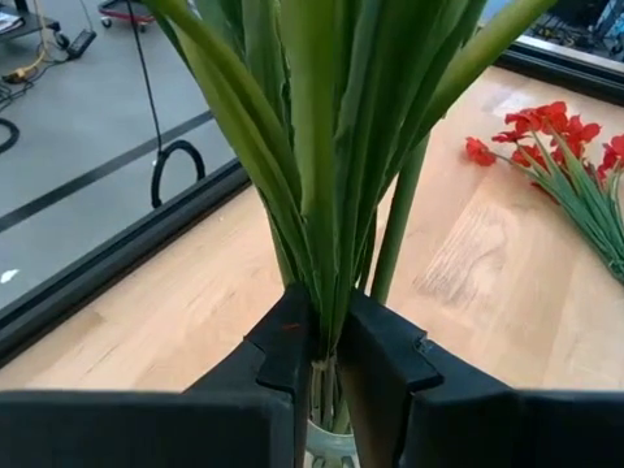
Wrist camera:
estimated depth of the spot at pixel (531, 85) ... 60.8 centimeters
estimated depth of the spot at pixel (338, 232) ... 9.2 centimeters
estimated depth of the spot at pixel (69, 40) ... 257.5 centimeters
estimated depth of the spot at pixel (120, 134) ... 196.1 centimeters
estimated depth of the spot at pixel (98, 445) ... 3.5 centimeters
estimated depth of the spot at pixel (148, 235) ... 29.2 centimeters
